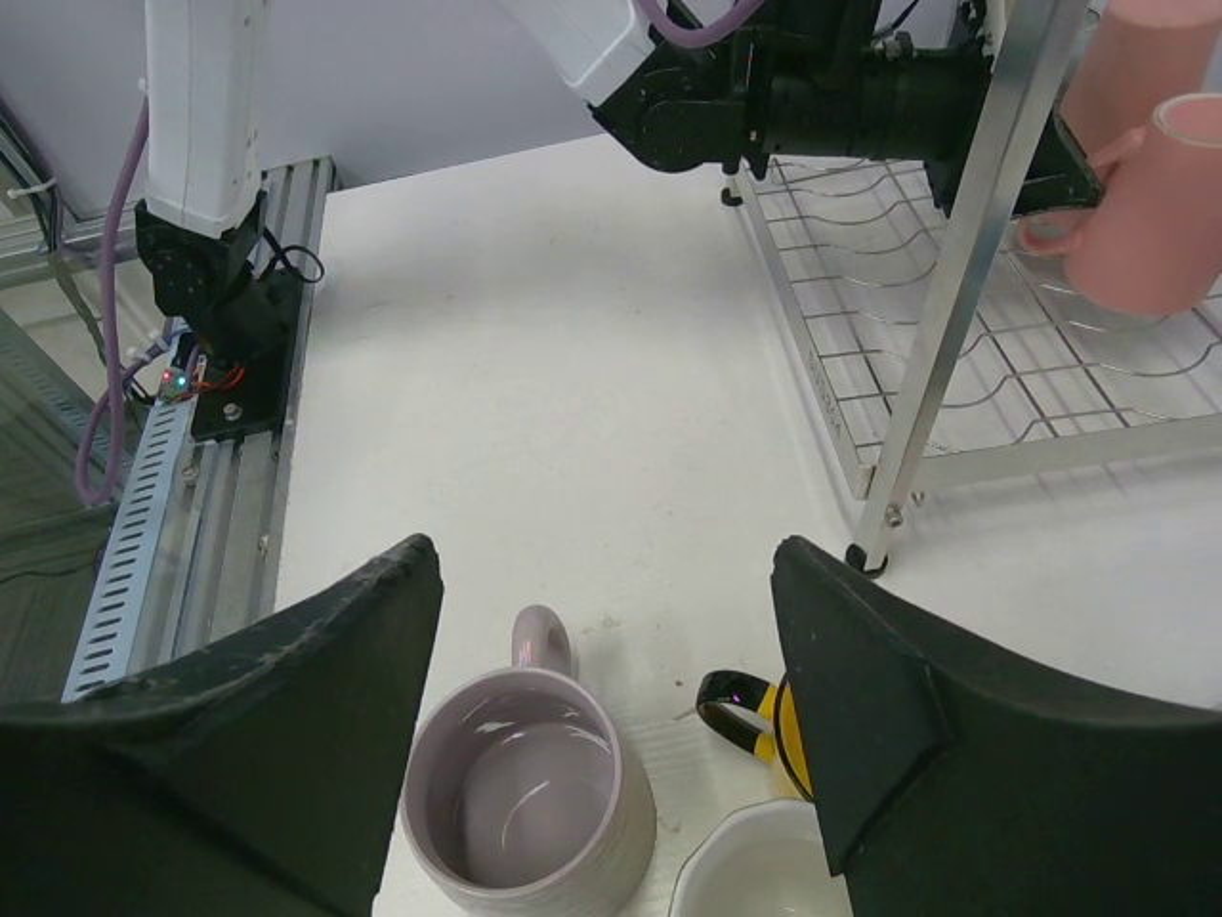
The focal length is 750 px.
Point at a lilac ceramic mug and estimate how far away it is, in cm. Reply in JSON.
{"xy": [527, 797], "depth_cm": 36.5}
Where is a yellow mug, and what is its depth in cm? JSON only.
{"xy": [728, 692], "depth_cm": 31.5}
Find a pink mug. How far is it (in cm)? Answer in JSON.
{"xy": [1142, 256], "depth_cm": 43.0}
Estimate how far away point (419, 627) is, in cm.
13.3
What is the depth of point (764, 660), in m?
0.398
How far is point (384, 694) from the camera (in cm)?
11.4
